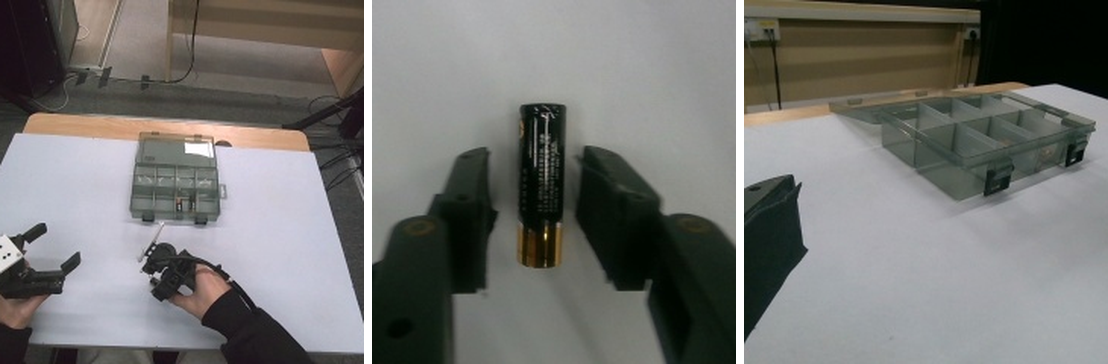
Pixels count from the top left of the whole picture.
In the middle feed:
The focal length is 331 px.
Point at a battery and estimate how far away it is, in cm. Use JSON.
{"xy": [539, 196], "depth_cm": 9.6}
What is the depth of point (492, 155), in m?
0.109
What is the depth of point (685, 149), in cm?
10.4
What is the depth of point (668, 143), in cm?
10.5
